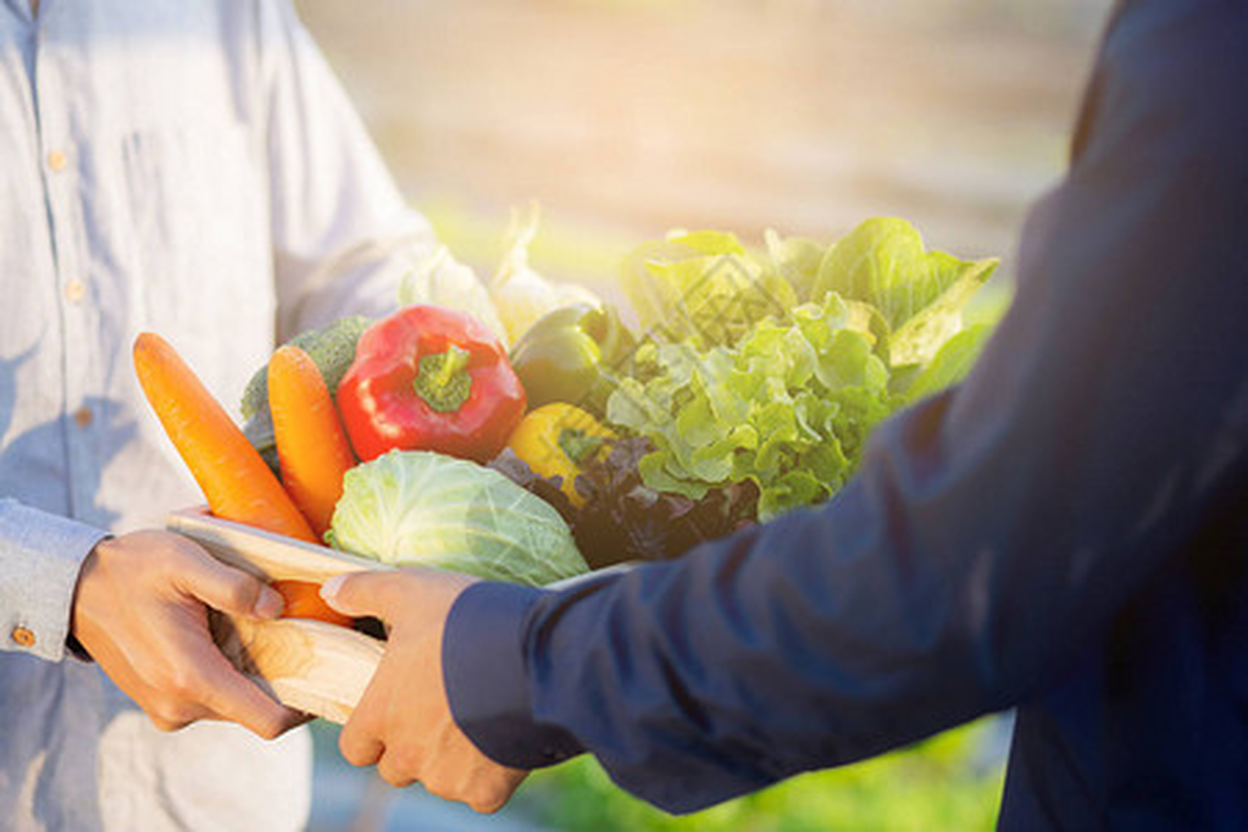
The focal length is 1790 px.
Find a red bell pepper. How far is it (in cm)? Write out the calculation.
Pixel: (431, 386)
Edges: (342, 381), (522, 392)
Size in pixels = √((522 - 342)² + (392 - 381)²) = 180 px
Actual size ≈ 8.8 cm
Depth = focal length · actual size / size in pixels = 1790 · 8.8 / 180 = 87.5 cm
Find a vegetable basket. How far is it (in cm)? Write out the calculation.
Pixel: (289, 642)
Edges: (203, 508), (353, 708)
Size in pixels = √((353 - 203)² + (708 - 508)²) = 250 px
Actual size ≈ 11.5 cm
Depth = focal length · actual size / size in pixels = 1790 · 11.5 / 250 = 82.3 cm
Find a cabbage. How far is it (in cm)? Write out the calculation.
Pixel: (450, 520)
Edges: (342, 495), (583, 558)
Size in pixels = √((583 - 342)² + (558 - 495)²) = 249 px
Actual size ≈ 11.5 cm
Depth = focal length · actual size / size in pixels = 1790 · 11.5 / 249 = 82.7 cm
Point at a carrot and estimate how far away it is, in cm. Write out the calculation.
Pixel: (223, 461)
Edges: (140, 336), (336, 622)
Size in pixels = √((336 - 140)² + (622 - 336)²) = 347 px
Actual size ≈ 16.7 cm
Depth = focal length · actual size / size in pixels = 1790 · 16.7 / 347 = 86.1 cm
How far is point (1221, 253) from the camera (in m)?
0.60
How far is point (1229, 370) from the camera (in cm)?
60.6
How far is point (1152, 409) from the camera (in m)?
0.61
